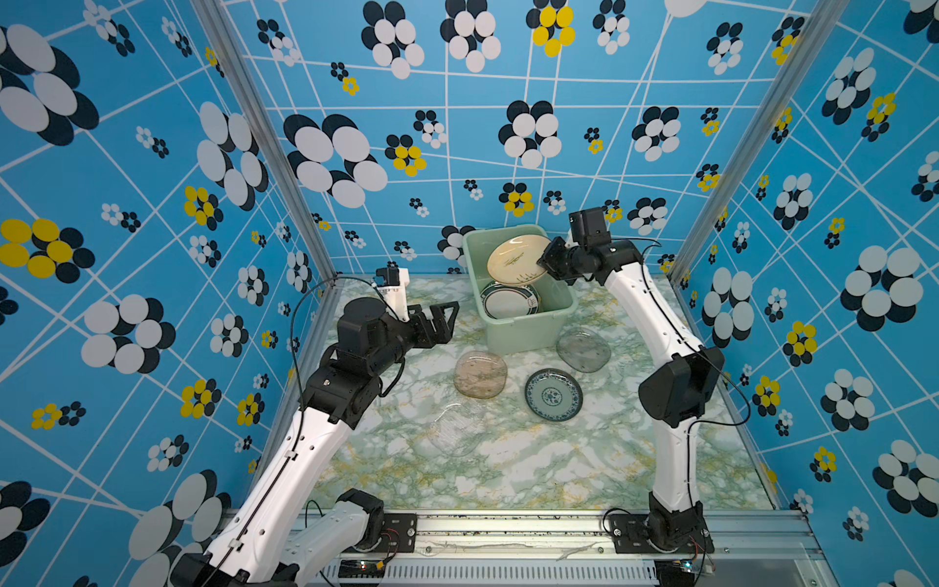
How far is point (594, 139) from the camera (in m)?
0.92
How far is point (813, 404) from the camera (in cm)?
75.3
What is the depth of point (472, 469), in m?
0.84
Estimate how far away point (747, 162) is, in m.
0.91
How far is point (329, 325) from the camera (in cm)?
110.9
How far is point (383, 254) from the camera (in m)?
1.20
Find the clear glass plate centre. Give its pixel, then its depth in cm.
(458, 429), 89.4 cm
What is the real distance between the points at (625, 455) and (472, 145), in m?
0.86
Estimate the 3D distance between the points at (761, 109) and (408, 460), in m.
1.17
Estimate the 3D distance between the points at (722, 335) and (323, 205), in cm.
121.2
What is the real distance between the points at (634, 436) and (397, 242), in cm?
88.3
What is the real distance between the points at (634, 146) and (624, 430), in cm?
72.3
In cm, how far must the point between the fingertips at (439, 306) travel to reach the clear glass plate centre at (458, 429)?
36.6
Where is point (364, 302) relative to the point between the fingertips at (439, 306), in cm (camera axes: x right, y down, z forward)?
-8.7, -0.5, -17.7
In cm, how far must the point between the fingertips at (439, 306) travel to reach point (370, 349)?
20.5
